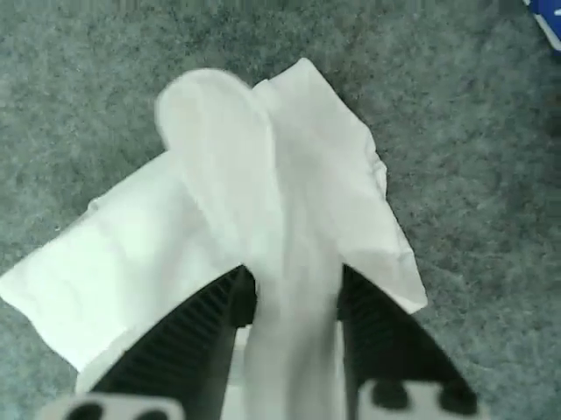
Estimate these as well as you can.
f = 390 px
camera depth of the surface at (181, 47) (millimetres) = 185
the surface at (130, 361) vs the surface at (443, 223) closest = surface at (130, 361)
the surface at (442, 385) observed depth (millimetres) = 78
